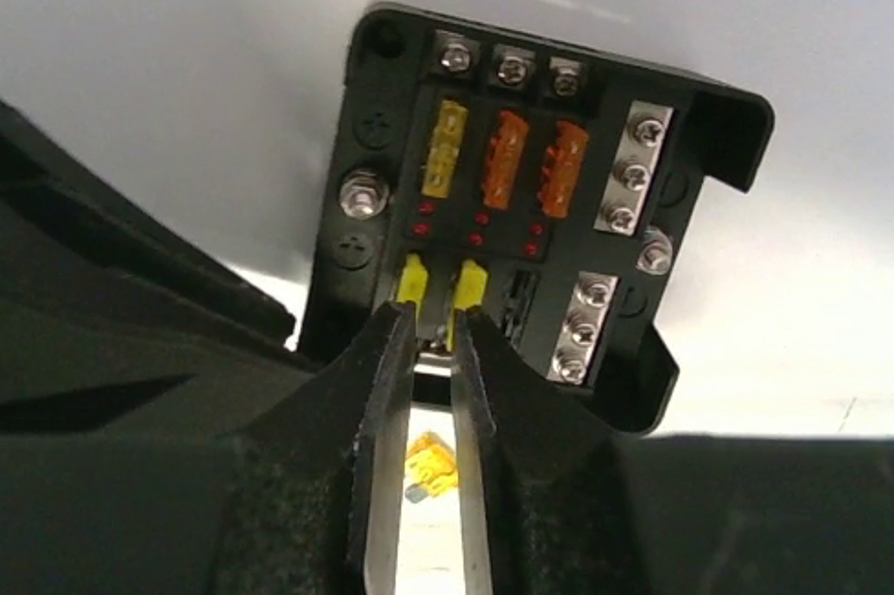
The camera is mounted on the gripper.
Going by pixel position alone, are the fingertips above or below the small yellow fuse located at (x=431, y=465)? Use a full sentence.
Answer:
In the picture, the fingertips are above the small yellow fuse located at (x=431, y=465).
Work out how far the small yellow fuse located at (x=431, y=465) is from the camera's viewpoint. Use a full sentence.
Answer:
The distance between the camera and the small yellow fuse located at (x=431, y=465) comes out to 0.204 m.
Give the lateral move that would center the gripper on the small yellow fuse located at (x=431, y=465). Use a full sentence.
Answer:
The left/right displacement of the small yellow fuse located at (x=431, y=465) relative to the tool tip is 0.002 m right.
